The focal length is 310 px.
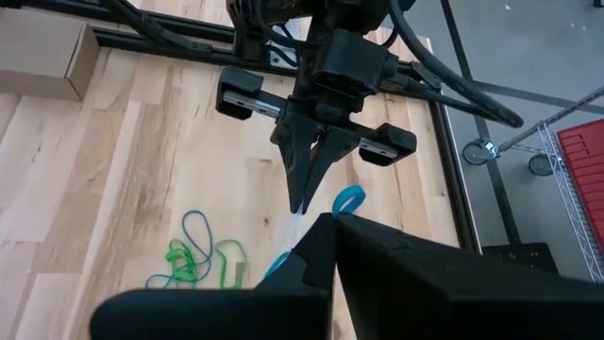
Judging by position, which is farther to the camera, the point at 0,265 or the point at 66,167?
the point at 66,167

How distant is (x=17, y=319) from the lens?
12.76 inches

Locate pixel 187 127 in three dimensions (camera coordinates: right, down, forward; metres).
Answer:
(-0.176, -0.067, 0.464)

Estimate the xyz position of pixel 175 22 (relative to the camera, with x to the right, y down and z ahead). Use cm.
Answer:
(-21.8, -25.5, 51.6)

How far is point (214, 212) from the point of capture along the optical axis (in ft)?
1.389

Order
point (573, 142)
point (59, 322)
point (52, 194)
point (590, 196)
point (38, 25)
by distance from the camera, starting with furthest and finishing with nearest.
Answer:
point (573, 142) → point (590, 196) → point (38, 25) → point (52, 194) → point (59, 322)

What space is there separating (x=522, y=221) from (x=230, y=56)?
1609 mm

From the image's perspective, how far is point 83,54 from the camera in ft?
1.403

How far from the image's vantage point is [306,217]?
45.4 cm

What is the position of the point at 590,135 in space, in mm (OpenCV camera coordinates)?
(1049, -133, 1108)

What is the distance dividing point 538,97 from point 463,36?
61.8 cm

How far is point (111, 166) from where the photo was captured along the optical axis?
0.413 meters

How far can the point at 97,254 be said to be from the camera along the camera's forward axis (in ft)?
1.204

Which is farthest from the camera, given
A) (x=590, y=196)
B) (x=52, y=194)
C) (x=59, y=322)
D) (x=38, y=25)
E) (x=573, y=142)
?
(x=573, y=142)

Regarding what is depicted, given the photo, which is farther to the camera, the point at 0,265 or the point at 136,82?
the point at 136,82

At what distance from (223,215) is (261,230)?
0.058 metres

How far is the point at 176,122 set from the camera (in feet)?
1.520

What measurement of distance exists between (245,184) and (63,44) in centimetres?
31.1

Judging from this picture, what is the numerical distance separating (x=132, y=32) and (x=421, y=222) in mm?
568

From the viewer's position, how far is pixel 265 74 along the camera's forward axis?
1.780ft

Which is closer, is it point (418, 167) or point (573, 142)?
point (418, 167)

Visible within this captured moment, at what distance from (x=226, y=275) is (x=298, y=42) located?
29.2 centimetres

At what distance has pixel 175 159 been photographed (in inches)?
17.29
